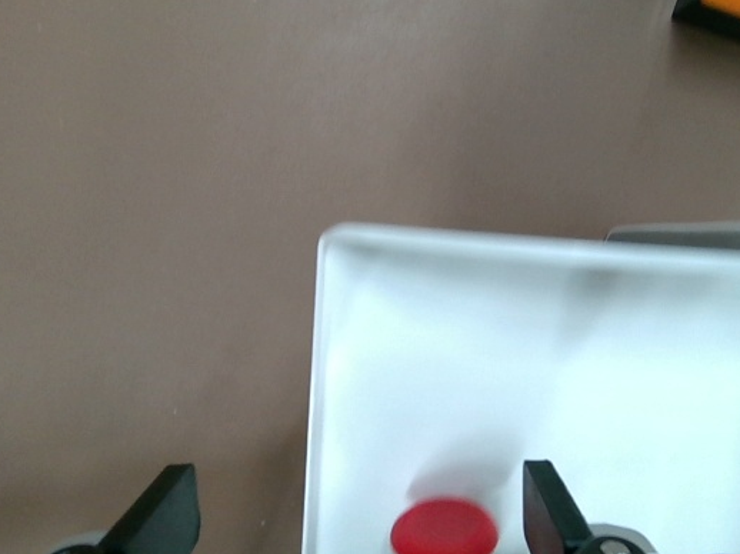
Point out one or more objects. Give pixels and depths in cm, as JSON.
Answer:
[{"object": "button", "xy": [442, 537], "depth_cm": 19.5}]

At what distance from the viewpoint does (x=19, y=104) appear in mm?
342

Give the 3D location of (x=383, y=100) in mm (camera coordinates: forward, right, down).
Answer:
(341, 9, -109)

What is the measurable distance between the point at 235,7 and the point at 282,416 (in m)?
0.26

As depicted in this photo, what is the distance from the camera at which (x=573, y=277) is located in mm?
203

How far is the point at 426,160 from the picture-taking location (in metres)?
0.34

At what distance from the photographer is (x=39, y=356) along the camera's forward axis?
0.36 meters

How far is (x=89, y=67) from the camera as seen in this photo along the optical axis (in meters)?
0.34

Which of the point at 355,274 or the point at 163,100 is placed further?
the point at 163,100

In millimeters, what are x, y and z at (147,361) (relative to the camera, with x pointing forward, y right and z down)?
(361, -142, 55)

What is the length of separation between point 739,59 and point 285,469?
0.39 metres

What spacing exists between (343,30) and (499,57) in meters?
0.10

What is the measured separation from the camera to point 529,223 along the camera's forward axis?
34.9cm

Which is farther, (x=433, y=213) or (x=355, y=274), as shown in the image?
(x=433, y=213)

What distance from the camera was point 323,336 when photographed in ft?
0.68

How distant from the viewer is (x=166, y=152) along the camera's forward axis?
34.6cm

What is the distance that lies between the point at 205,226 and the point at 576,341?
0.24 metres
